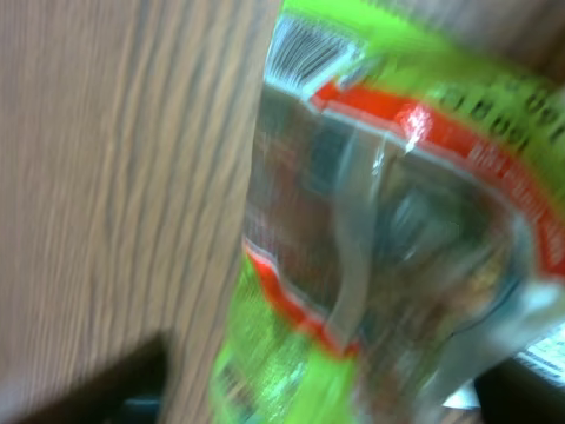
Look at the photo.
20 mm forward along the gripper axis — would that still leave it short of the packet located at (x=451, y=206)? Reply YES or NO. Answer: YES
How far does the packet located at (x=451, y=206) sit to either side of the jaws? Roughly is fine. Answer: Just about 42 mm right.
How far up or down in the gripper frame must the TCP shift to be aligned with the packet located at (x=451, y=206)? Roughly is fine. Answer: Target offset 22 mm up.
